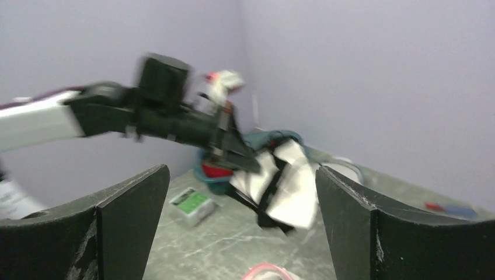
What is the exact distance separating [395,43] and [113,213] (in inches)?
28.28

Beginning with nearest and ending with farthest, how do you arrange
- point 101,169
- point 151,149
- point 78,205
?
point 78,205, point 101,169, point 151,149

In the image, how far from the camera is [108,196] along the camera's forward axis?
0.309 ft

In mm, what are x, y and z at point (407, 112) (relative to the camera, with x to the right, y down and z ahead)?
(415, -69, 670)

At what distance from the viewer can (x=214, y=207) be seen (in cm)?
75.2

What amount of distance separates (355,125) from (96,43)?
2.526ft

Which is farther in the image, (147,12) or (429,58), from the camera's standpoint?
(147,12)

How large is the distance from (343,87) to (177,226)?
0.640 m

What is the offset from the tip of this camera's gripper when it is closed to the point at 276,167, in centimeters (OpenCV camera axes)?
(4.7, 2.9, 27.0)

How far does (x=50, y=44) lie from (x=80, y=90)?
14.29 inches

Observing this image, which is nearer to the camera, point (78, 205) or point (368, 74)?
point (78, 205)

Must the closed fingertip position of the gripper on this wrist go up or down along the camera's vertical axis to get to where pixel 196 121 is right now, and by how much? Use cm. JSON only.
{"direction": "up", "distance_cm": 4.5}

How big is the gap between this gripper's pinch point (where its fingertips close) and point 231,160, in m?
0.254

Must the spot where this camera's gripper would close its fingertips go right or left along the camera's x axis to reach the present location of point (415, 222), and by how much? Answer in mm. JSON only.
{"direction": "right", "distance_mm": 46}

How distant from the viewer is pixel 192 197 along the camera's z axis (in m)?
0.740

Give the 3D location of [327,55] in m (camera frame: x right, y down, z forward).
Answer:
(0.229, -0.256, 0.771)

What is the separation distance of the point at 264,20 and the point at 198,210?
67.3cm

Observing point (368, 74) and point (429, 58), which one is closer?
point (429, 58)

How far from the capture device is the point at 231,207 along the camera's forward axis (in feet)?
2.446

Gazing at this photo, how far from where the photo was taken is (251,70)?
1047 mm

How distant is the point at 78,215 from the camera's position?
75 mm

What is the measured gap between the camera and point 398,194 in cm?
70.8

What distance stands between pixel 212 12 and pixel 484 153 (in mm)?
861

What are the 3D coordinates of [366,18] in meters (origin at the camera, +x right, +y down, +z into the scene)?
(0.293, -0.310, 0.648)

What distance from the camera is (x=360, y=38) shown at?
26.79 inches

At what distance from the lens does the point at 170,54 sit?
0.791 metres

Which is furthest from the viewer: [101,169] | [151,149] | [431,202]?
[151,149]
